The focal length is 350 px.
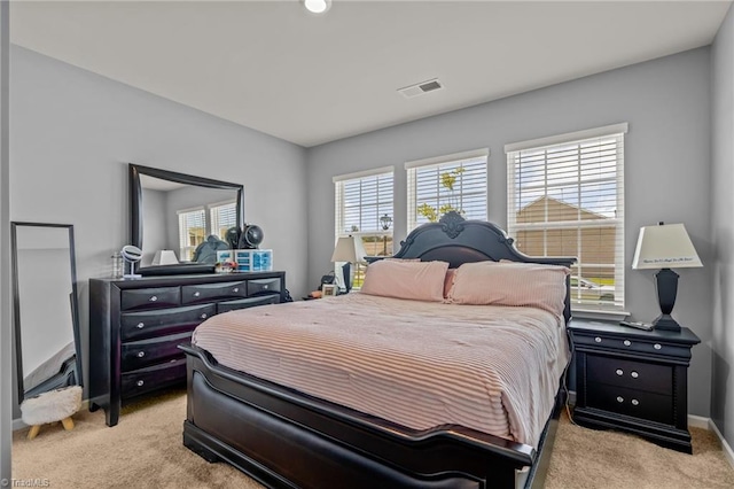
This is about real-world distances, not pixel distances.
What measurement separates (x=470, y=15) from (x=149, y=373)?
3.53 meters

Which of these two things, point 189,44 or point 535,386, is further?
point 189,44

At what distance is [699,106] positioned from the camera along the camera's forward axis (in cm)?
259

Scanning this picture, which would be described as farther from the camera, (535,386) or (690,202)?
(690,202)

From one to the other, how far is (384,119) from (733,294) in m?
3.29

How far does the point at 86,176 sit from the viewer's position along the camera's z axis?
2.88m

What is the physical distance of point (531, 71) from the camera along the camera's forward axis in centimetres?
296

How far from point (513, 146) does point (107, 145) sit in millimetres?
3709

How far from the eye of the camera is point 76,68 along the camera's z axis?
2818mm

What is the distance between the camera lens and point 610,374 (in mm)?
2424

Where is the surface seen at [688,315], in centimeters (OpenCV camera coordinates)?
(240, 53, 259)

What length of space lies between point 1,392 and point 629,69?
394cm

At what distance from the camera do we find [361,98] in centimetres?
346

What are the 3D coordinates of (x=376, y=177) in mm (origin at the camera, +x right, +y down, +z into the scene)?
(125, -860, 4445)

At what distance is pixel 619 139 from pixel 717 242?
41.6 inches

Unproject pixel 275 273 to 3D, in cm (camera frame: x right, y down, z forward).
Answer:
(-101, 32, 383)

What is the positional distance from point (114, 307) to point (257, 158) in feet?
7.86

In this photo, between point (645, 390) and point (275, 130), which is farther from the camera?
point (275, 130)

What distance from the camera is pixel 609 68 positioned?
114 inches

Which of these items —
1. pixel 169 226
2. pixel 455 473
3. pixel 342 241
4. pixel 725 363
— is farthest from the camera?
pixel 342 241

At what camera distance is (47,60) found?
8.75 feet

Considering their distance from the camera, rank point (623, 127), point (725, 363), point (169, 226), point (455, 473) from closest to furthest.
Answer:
point (455, 473) → point (725, 363) → point (623, 127) → point (169, 226)

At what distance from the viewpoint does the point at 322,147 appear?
16.2 ft
